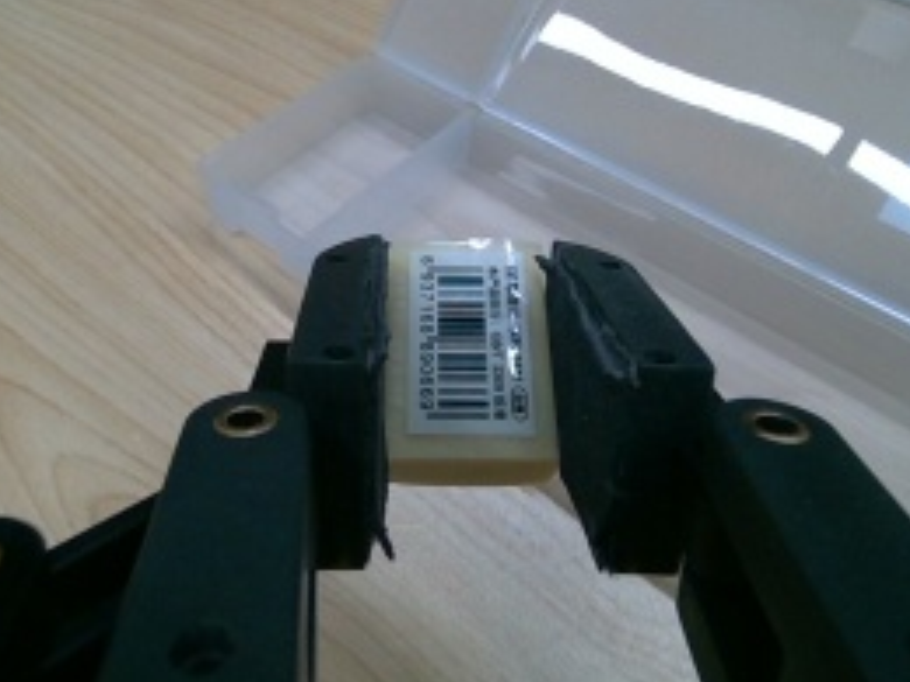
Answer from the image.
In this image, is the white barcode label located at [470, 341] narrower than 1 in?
Yes.
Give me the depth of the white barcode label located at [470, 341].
Roughly 9.9 cm from the viewpoint.
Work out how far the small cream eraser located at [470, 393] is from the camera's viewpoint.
9.5 cm, roughly.
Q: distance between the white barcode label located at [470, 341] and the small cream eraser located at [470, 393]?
My estimate is 0.7 cm.
